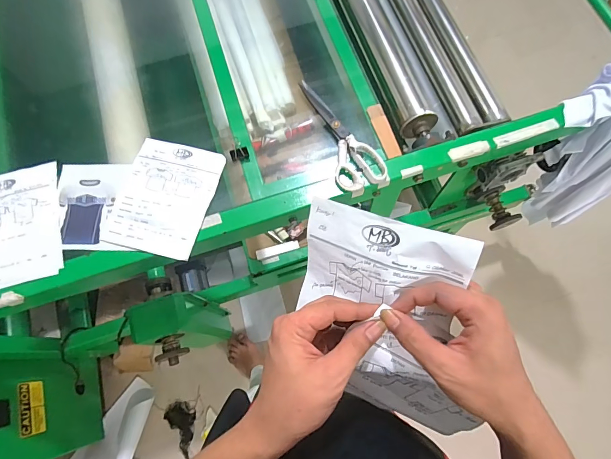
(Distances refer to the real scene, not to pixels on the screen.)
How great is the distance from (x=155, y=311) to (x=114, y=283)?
22.24 inches

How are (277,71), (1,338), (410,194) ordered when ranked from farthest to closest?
(410,194), (277,71), (1,338)

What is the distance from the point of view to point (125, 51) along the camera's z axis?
1.117 metres

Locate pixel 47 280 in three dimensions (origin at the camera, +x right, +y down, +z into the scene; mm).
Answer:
(-422, 85, 607)

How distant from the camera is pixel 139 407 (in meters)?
1.256

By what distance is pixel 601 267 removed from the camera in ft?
4.919

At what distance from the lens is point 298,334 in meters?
0.288

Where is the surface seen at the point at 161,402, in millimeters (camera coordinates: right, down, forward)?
(-506, 611, 1279)

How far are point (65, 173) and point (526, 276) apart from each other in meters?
1.437

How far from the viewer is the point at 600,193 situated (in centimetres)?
73.7

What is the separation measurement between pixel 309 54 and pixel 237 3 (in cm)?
27.2

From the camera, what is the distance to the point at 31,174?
2.203ft

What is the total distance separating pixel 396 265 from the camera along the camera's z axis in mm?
304

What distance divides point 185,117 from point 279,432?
1512mm

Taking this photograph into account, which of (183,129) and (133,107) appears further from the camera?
(183,129)

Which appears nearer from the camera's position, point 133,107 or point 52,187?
point 52,187

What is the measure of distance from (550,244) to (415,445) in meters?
1.749

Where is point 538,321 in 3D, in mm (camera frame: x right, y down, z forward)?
(849, 334, 1279)

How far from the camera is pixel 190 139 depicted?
5.281 feet

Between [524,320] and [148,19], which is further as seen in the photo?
[148,19]

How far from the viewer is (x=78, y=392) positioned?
1131 mm

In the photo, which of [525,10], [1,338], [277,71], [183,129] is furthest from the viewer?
[525,10]

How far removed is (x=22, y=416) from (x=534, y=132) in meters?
1.311
